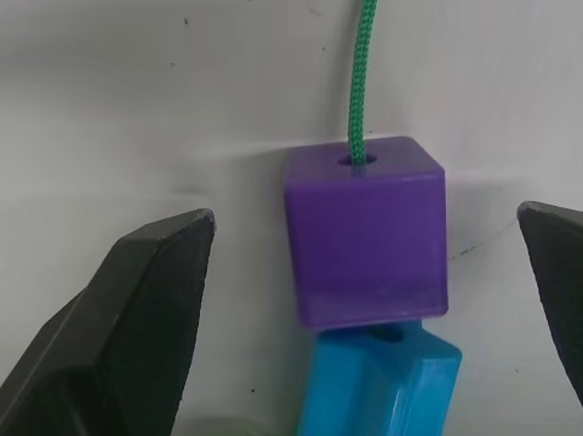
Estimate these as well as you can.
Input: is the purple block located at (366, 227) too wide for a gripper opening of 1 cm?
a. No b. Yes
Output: b.
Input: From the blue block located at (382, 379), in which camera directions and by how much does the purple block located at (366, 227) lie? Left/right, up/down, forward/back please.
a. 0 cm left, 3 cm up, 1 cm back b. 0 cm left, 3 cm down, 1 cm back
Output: a.
